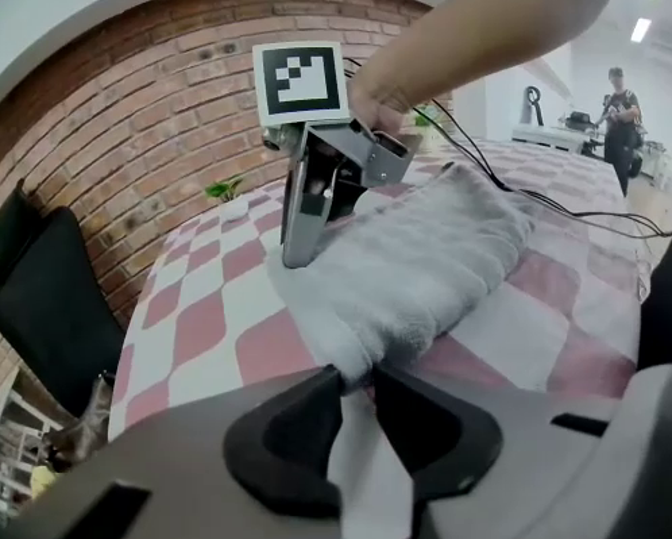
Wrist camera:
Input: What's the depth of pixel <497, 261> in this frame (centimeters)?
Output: 13.8 cm
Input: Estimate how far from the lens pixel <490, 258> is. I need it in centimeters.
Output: 14.0 cm
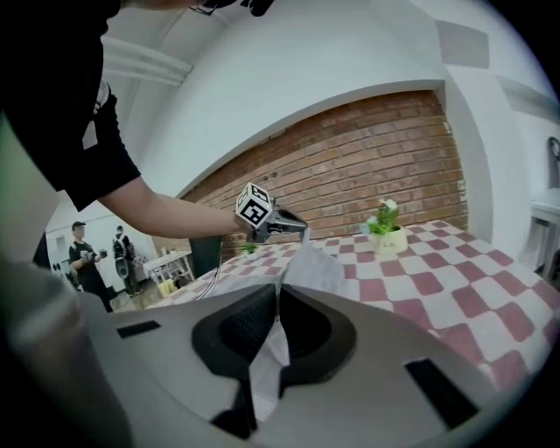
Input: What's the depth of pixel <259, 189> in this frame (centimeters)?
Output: 33.8 cm
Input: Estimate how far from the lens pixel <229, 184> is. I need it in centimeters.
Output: 100.3 cm
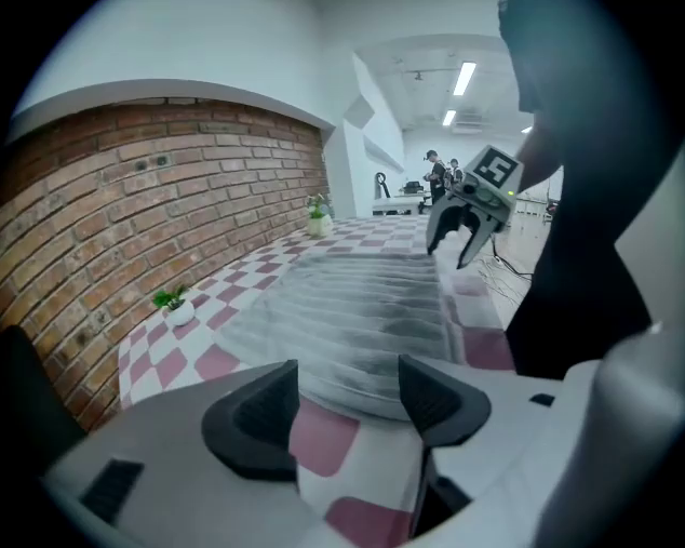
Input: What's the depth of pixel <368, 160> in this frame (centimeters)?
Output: 200.8 cm
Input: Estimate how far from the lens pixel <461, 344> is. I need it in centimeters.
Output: 16.4 cm
